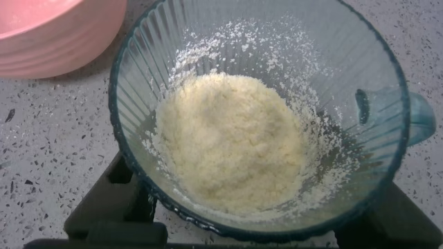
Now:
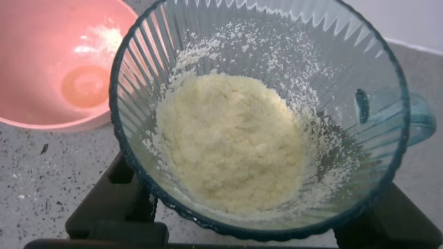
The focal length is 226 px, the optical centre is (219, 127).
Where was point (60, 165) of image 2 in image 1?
[30, 133]
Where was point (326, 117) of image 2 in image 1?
moved
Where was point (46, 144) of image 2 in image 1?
[13, 110]
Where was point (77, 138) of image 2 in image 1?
[52, 98]
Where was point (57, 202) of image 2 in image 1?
[26, 181]
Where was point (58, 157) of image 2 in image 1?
[28, 123]
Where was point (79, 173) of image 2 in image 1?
[55, 140]
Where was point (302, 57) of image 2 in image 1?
moved
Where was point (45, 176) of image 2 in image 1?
[11, 149]
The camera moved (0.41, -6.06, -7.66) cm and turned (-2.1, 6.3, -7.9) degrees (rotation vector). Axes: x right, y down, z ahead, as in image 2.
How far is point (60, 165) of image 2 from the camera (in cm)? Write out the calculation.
In image 1: (30, 133)
Lens distortion: small
With the camera's turn undone = (30, 133) rotated by (2.1, -6.3, 7.9) degrees = (-15, 94)
Shift in x = -15 − 60 = -75 px
Pixels from centre = -15 − 219 = -234 px
Depth = (focal length × move right − pixels from centre × move ahead) ÷ shift = (226 × 0.41 − (-234) × (-7.66)) ÷ (-75) = (92.66 − 1792.44) ÷ (-75) = -1699.78 ÷ (-75) = 22.7 cm
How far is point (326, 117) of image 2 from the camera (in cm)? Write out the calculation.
In image 1: it moved, so can't triangulate
Depth by eye ≈ 11.0 cm
